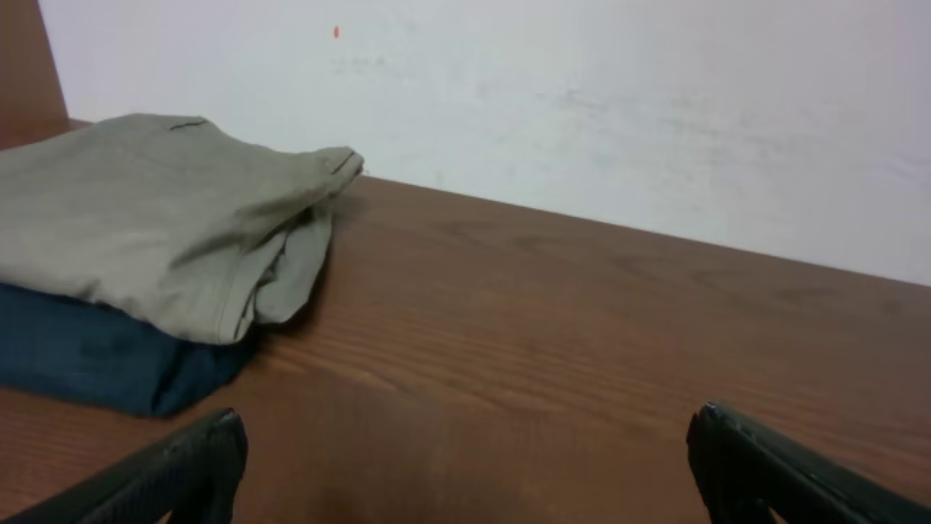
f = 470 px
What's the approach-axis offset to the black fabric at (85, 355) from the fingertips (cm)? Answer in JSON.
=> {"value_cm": 14.3}
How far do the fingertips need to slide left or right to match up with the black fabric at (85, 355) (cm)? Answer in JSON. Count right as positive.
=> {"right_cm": -21.7}
